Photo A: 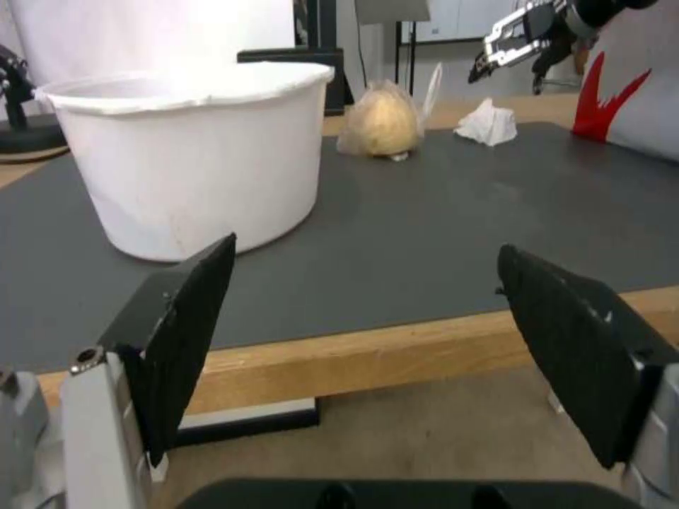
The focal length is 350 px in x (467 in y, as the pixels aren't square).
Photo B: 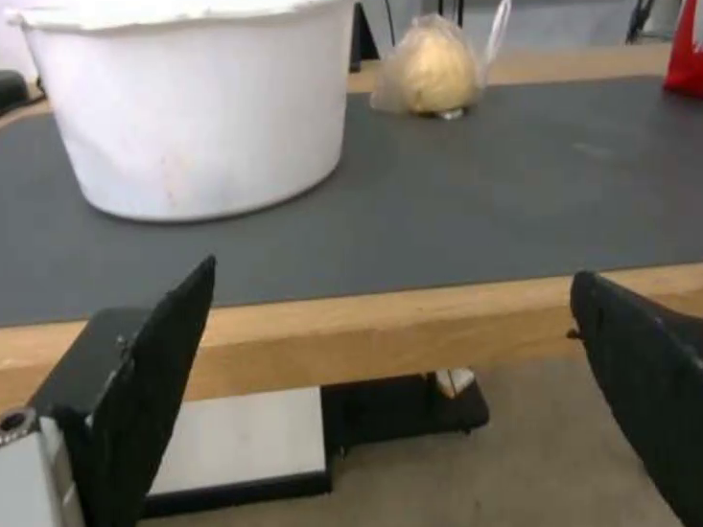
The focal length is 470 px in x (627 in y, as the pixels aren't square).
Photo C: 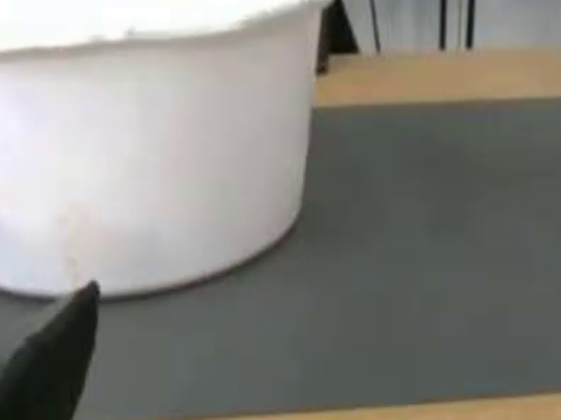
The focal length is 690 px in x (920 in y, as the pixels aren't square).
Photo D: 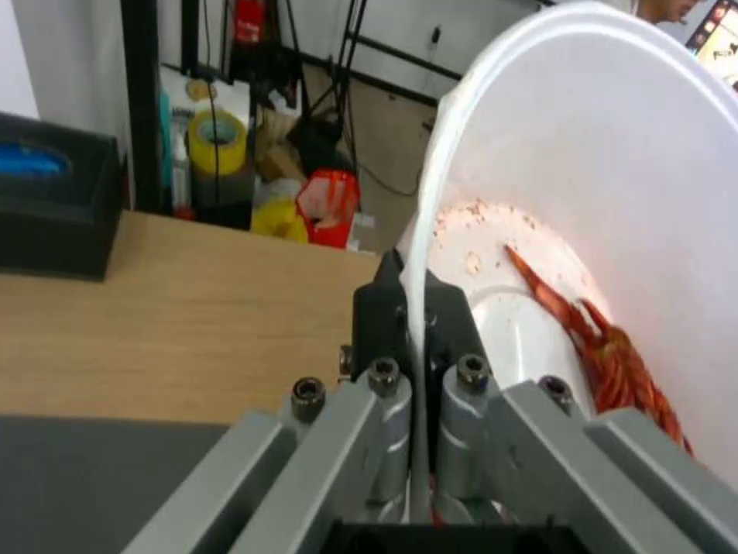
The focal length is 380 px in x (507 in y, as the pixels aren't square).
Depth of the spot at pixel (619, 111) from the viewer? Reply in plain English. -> Its depth is about 192 mm.
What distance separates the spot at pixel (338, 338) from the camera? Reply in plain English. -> It's 592 mm away.
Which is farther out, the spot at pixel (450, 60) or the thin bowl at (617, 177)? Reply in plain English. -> The spot at pixel (450, 60) is deeper.
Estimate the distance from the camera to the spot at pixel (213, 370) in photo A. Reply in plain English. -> Close to 191 mm.
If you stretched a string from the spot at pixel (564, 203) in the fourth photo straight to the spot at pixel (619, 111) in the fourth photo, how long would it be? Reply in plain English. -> ~44 mm
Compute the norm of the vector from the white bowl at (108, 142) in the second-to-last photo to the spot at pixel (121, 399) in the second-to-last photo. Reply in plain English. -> Somewhere around 80 mm.
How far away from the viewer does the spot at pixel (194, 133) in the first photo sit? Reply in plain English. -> 223 mm or so.
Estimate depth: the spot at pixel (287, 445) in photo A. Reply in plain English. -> Depth: 1068 mm.
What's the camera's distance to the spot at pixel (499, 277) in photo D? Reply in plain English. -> I'd estimate 205 mm.
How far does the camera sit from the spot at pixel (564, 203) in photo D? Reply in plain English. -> Close to 219 mm.
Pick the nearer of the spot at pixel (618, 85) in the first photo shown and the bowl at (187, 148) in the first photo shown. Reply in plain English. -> I'd say the bowl at (187, 148) in the first photo shown.
